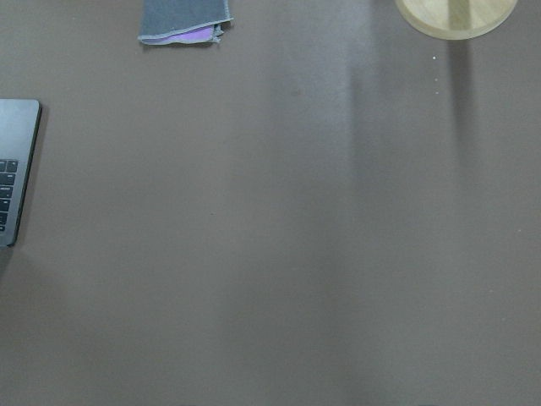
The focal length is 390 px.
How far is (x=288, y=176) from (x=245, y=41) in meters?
0.202

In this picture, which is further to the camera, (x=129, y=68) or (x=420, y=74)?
(x=129, y=68)

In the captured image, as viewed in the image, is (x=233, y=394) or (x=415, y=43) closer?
(x=233, y=394)

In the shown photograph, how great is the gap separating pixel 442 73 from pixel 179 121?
0.341 metres

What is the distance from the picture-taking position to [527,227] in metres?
0.430

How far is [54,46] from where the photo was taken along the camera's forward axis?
59.0cm

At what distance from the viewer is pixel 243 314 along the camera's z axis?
1.528 ft

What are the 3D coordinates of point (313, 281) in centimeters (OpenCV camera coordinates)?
(4.9, 9.3, 45.9)

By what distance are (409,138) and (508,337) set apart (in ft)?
0.798

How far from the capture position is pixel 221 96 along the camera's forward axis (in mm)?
525

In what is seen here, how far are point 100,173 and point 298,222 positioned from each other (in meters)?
0.281

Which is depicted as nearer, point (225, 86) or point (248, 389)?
point (248, 389)

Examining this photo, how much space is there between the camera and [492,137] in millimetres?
455

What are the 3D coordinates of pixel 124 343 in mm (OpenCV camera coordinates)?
(-182, 176, 484)

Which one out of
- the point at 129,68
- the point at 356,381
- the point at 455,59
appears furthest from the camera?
the point at 129,68

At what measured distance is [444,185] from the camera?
454 mm

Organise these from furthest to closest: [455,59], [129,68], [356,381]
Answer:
[129,68] > [455,59] > [356,381]

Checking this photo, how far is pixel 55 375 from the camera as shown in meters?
0.491

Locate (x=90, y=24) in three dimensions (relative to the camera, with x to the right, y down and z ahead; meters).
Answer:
(-0.271, -0.266, 0.586)

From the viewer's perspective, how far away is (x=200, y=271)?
1.589 feet

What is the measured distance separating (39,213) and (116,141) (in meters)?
0.145

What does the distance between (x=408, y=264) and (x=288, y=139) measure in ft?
0.685

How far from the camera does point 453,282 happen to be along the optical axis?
43.3cm
